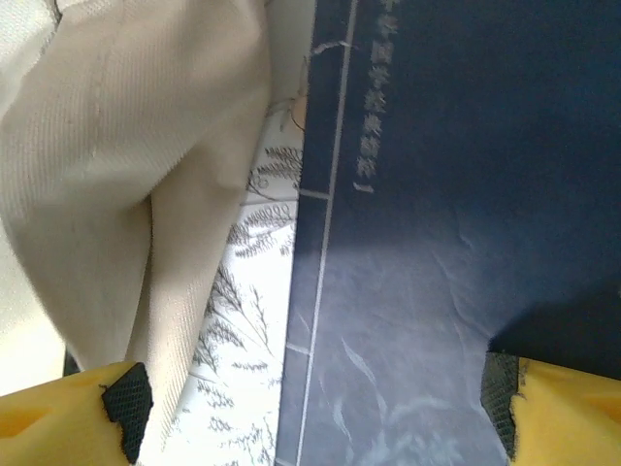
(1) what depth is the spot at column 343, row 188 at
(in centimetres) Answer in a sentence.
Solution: Measured from the camera, the spot at column 343, row 188 is 10.0 centimetres away.
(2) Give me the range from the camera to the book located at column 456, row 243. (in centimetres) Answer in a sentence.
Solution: From the viewpoint of this photo, the book located at column 456, row 243 is 9.1 centimetres away.
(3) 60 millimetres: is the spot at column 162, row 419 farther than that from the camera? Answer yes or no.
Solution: Yes
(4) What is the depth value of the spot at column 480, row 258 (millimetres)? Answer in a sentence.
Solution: The estimated depth of the spot at column 480, row 258 from the camera is 90 millimetres.
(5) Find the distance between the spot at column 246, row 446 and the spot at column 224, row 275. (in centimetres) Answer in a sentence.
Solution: The real-world distance between the spot at column 246, row 446 and the spot at column 224, row 275 is approximately 7.5 centimetres.
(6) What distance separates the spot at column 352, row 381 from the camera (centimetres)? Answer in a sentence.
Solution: Along the camera's viewing axis, the spot at column 352, row 381 is 11.3 centimetres out.
